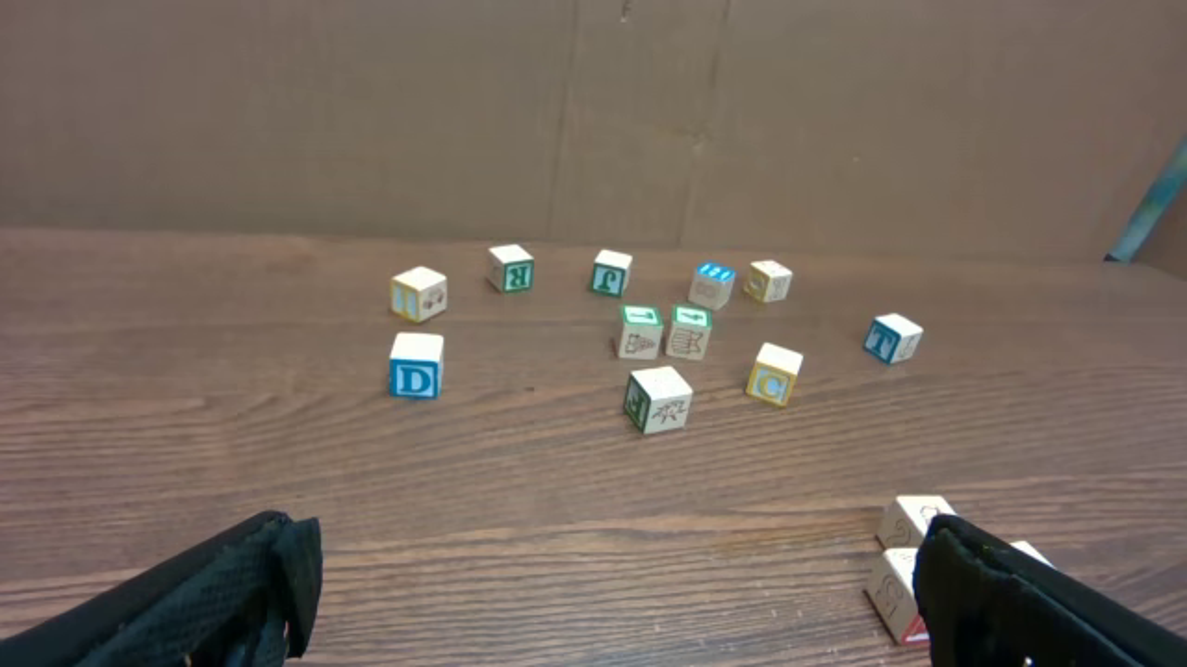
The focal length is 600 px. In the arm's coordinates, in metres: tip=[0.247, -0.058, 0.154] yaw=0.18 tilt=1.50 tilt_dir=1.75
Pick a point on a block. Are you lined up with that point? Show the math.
Block: pixel (657, 404)
Going straight down, the gripper lands: below the image
Error right in the image ≈ 0.059 m
Error up in the image ≈ 0.236 m
Image right, in the arm's axes = (cos(yaw), sin(yaw)) = (cos(0.18), sin(0.18)) = (0.984, 0.179)
Image up, in the arm's axes = (-sin(yaw), cos(yaw)) = (-0.179, 0.984)
Move = error right * image right + error up * image up = 0.059 * (0.984, 0.179) + 0.236 * (-0.179, 0.984) = (0.016, 0.243) m
Goal = tip + move = (0.247, -0.058) + (0.016, 0.243) = (0.263, 0.185) m
Length of the move = sqrt(0.016^2 + 0.243^2) = 0.244 m
Lined up (within 0.02 m)? 0.244 >= 0.02, so no
